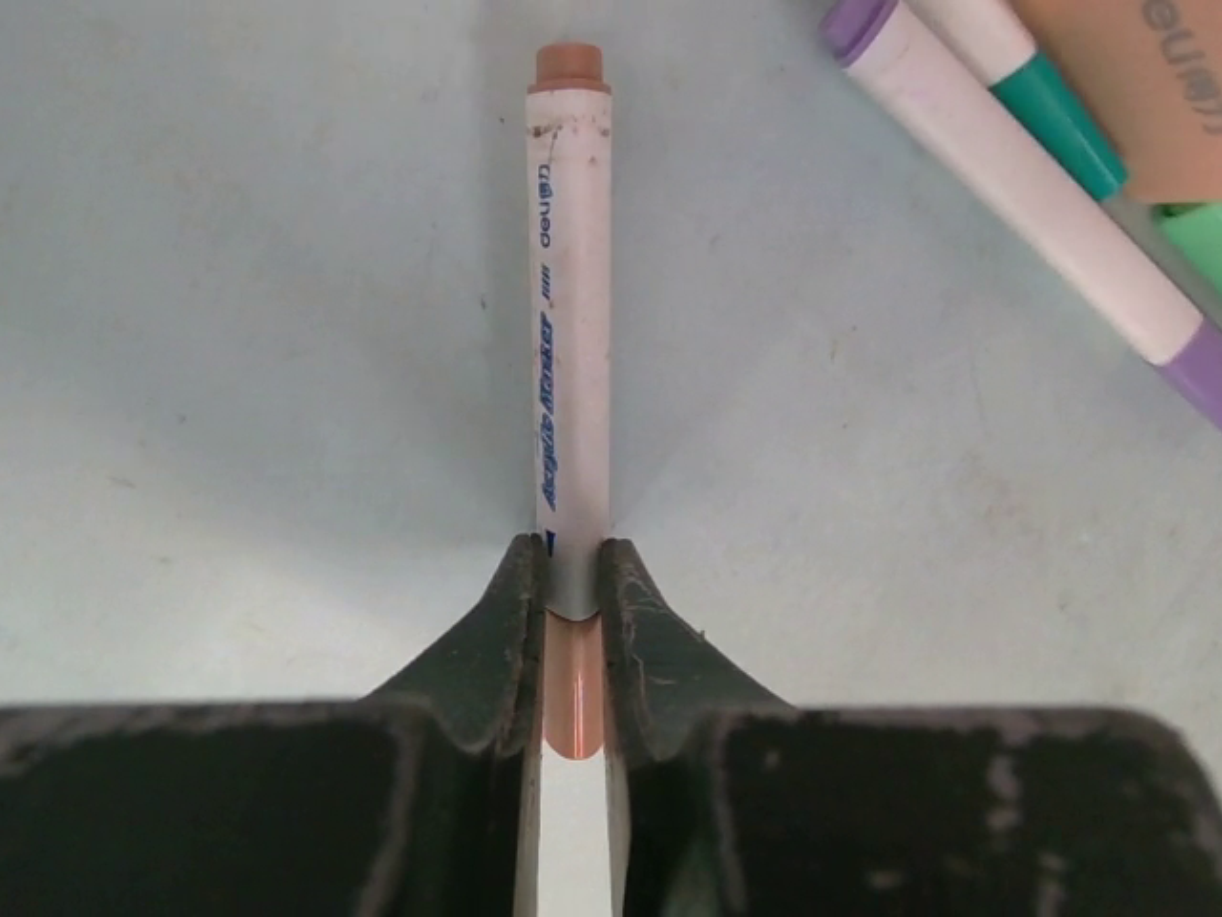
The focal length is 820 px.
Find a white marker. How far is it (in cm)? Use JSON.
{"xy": [894, 56], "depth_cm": 13.0}
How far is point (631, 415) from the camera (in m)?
0.152
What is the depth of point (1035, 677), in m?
0.185
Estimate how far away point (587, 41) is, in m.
0.134
